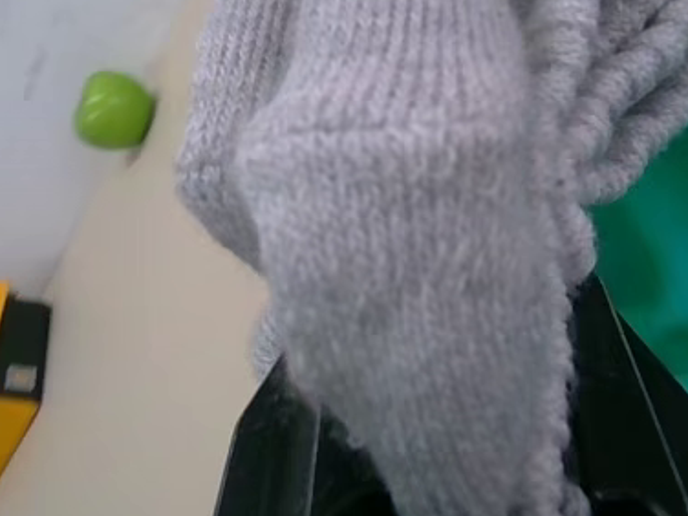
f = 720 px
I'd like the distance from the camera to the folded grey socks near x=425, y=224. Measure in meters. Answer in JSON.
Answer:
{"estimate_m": 0.054}
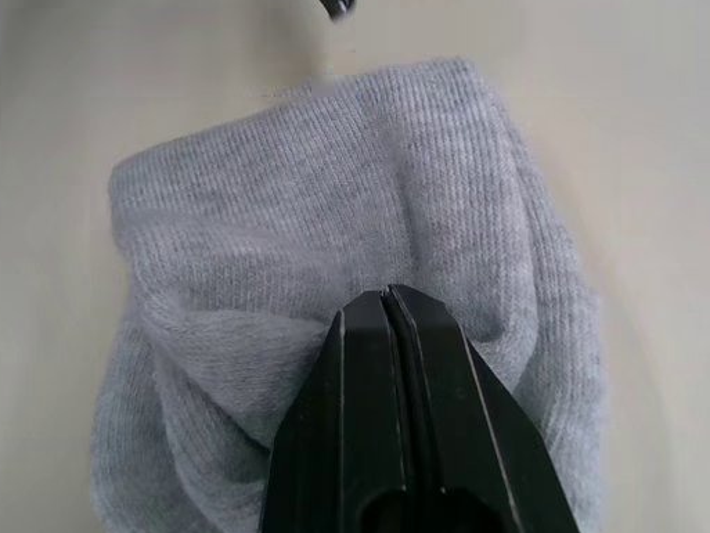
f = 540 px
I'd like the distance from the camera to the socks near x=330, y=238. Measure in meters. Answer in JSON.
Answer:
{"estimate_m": 0.105}
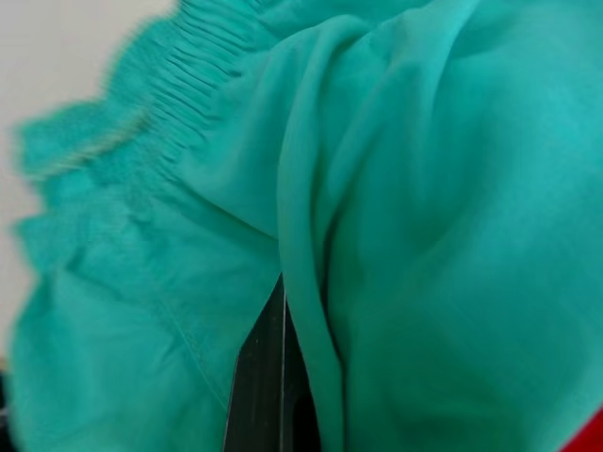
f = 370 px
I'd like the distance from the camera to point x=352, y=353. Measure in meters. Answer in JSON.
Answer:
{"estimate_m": 0.066}
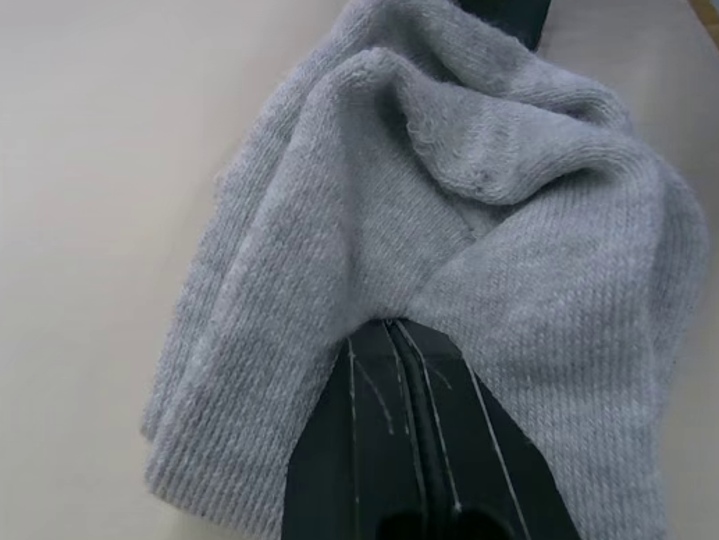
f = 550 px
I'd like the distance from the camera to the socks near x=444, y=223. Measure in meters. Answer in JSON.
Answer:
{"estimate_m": 0.103}
